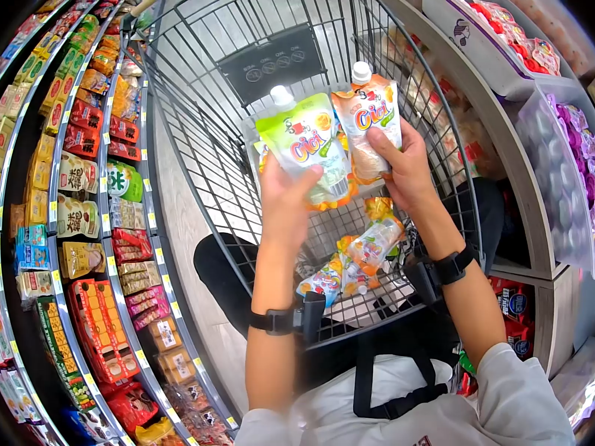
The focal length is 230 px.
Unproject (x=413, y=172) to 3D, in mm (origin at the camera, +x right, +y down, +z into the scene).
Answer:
(133, -60, 237)

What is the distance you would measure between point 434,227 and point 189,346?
125.7cm

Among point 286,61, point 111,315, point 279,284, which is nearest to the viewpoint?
point 279,284

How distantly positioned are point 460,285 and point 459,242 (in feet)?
0.191

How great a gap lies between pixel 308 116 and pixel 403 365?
428mm

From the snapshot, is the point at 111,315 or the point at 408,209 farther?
the point at 111,315

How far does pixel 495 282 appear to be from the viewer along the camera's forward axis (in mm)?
454

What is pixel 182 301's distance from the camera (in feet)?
3.684

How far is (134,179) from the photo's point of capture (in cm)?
104.5

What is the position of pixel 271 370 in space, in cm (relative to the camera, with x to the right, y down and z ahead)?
(-3.5, 19.9, 26.4)

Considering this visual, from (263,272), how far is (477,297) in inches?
11.05

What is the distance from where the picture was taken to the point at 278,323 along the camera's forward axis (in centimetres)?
27.4

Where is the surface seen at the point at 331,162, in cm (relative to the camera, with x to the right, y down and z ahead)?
(4.0, -7.0, 25.9)

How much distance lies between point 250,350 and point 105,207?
3.379 ft

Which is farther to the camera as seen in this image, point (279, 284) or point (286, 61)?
point (286, 61)

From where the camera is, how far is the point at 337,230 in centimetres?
61.4

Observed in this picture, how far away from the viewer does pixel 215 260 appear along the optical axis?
444mm

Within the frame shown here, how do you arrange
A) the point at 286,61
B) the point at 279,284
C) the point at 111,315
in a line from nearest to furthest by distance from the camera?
1. the point at 279,284
2. the point at 286,61
3. the point at 111,315

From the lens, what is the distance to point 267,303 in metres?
0.274

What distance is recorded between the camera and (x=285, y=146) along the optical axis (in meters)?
0.251

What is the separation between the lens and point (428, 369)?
30.9 centimetres

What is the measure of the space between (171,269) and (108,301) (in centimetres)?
47.2
